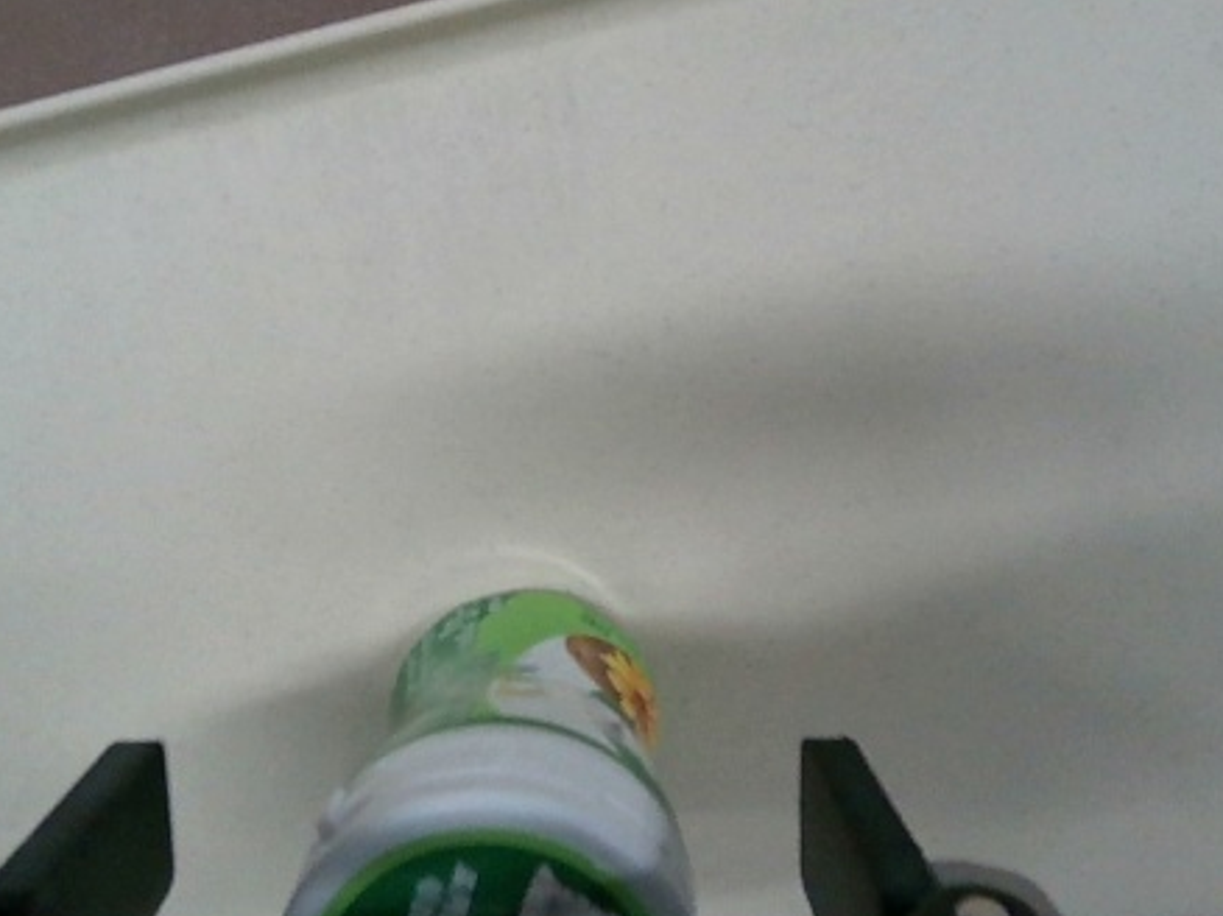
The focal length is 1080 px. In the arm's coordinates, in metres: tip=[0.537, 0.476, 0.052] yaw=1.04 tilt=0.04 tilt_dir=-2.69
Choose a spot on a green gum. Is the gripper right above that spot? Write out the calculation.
Green gum: at (492, 883)
Going straight down, the gripper lands at: (490, 748)
Gap right in the image ≈ 0.003 m
Gap up in the image ≈ -0.005 m
Image right, in the arm's axes = (cos(yaw), sin(yaw)) = (cos(1.04), sin(1.04)) = (0.506, 0.862)
Image up, in the arm's axes = (-sin(yaw), cos(yaw)) = (-0.862, 0.506)
Move = gap right × image right + gap up × image up = 0.003 × (0.506, 0.862) + (-0.005) × (-0.862, 0.506) = (0.006, 0.000) m
New position = tip + move = (0.537, 0.476) + (0.006, 0.000) = (0.543, 0.476) m
Length of the move = √(0.006² + 0.000²) = 0.006 m
Lined up (within 0.02 m)? 0.006 < 0.02, so yes
